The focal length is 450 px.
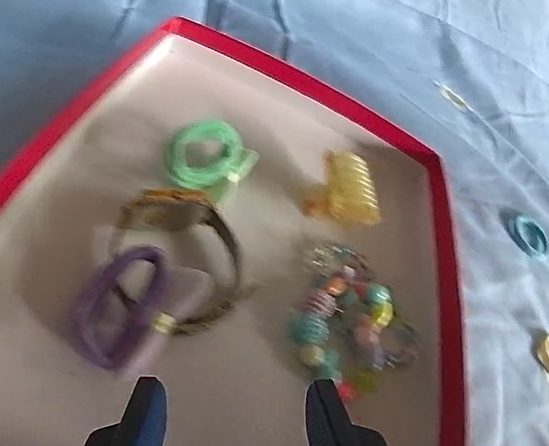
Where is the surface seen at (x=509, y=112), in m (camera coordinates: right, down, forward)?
(0.282, -0.139, 0.479)

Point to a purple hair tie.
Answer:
(118,308)

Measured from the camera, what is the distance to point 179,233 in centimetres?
20.0

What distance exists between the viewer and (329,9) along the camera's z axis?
42.9cm

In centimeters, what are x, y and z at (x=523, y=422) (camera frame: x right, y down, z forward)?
(14.8, 10.9, 21.5)

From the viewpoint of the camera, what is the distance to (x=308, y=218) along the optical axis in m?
0.24

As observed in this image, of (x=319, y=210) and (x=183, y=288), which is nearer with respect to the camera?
(x=183, y=288)

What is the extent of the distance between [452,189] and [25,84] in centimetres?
31.0

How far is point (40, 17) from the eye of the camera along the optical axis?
293mm

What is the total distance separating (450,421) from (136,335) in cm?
14.0

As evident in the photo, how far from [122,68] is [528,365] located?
0.30 m

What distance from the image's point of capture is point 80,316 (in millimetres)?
148

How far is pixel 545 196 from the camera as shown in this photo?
0.39m

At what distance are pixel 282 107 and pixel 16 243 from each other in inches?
7.86

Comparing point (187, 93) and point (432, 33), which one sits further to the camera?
point (432, 33)

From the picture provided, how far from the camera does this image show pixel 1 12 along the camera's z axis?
0.28 metres

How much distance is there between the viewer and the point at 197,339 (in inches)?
6.75

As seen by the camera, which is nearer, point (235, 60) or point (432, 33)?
point (235, 60)
